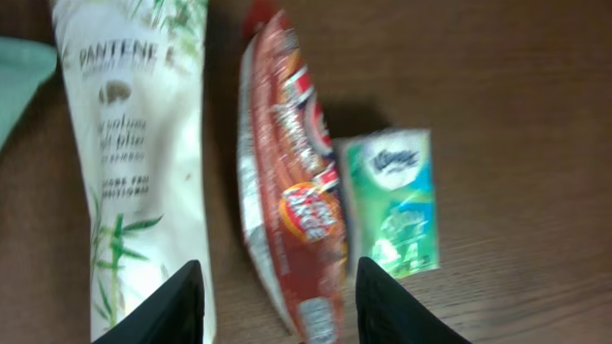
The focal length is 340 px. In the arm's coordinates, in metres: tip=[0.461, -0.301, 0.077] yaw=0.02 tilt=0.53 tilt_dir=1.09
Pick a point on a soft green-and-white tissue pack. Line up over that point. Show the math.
Soft green-and-white tissue pack: pixel (2, 66)
Where the gripper would land: (240, 227)
Offset right in the picture ≈ -0.094 m
Offset up in the picture ≈ 0.068 m
Picture right, in the arm's axes = (cos(yaw), sin(yaw)) = (cos(0.02), sin(0.02)) = (1.000, 0.020)
Picture up, in the arm's axes = (-sin(yaw), cos(yaw)) = (-0.020, 1.000)
Move = offset right · picture right + offset up · picture up = -0.094 · (1.000, 0.020) + 0.068 · (-0.020, 1.000) = (-0.095, 0.066) m
Target = tip + move = (0.461, -0.301) + (-0.095, 0.066) = (0.366, -0.235) m
Distance to move = √((-0.095)² + 0.066²) = 0.116 m
Lined up before moving (within 0.02 m)? 0.116 ≥ 0.02, so no
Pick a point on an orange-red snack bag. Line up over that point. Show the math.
Orange-red snack bag: pixel (294, 226)
Where the gripper would land: (240, 227)
Offset right in the picture ≈ 0.024 m
Offset up in the picture ≈ 0.002 m
Picture right, in the arm's axes = (cos(yaw), sin(yaw)) = (cos(0.02), sin(0.02)) = (1.000, 0.020)
Picture up, in the arm's axes = (-sin(yaw), cos(yaw)) = (-0.020, 1.000)
Move = offset right · picture right + offset up · picture up = 0.024 · (1.000, 0.020) + 0.002 · (-0.020, 1.000) = (0.024, 0.002) m
Target = tip + move = (0.461, -0.301) + (0.024, 0.002) = (0.485, -0.299) m
Distance to move = √(0.024² + 0.002²) = 0.024 m
Lined up before moving (within 0.02 m)? 0.024 ≥ 0.02, so no
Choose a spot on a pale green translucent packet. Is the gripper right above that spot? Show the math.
Pale green translucent packet: pixel (386, 164)
Where the gripper would land: (240, 227)
Offset right in the picture ≈ 0.068 m
Offset up in the picture ≈ 0.032 m
Picture right, in the arm's axes = (cos(yaw), sin(yaw)) = (cos(0.02), sin(0.02)) = (1.000, 0.020)
Picture up, in the arm's axes = (-sin(yaw), cos(yaw)) = (-0.020, 1.000)
Move = offset right · picture right + offset up · picture up = 0.068 · (1.000, 0.020) + 0.032 · (-0.020, 1.000) = (0.067, 0.033) m
Target = tip + move = (0.461, -0.301) + (0.067, 0.033) = (0.528, -0.268) m
Distance to move = √(0.067² + 0.033²) = 0.075 m
Lined up (within 0.02 m)? 0.075 ≥ 0.02, so no
